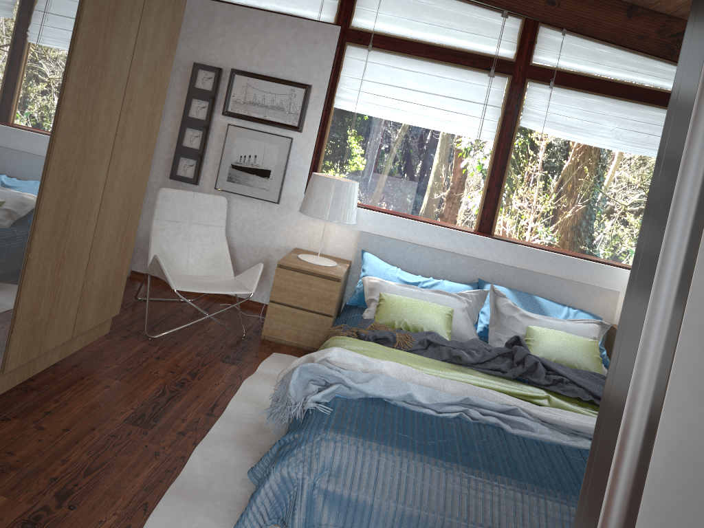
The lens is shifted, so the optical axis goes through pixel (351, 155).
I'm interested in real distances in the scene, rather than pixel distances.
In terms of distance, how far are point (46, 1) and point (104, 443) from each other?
167 cm

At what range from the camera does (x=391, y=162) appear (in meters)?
4.54

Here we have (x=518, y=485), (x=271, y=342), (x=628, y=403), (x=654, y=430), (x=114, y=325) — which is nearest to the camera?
(x=654, y=430)

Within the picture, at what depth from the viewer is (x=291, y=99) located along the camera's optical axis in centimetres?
445

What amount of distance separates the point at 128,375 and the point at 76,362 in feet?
0.89

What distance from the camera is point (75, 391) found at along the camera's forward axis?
2677mm

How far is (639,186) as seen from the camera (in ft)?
14.3

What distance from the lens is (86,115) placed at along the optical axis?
7.86ft

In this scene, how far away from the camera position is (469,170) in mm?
4488

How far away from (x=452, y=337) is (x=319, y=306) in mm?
844

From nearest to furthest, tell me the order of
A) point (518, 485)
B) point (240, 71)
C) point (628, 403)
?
point (628, 403) < point (518, 485) < point (240, 71)

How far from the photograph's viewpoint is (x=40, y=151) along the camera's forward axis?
2.17 metres

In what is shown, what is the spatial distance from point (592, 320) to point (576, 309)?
22 centimetres

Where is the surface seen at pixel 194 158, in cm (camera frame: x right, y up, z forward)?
(-118, -2, 450)

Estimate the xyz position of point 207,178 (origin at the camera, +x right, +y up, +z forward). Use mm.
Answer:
(-1090, -176, 4540)

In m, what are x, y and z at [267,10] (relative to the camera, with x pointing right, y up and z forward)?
(-0.63, 1.09, 4.52)

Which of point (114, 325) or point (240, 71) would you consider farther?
point (240, 71)

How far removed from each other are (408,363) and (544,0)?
2926 millimetres

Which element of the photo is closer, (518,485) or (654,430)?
(654,430)

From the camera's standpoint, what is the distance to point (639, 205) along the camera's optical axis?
4.37 meters

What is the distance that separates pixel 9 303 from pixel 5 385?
0.37 m

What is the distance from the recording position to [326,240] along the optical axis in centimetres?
445

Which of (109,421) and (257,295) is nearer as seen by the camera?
(109,421)
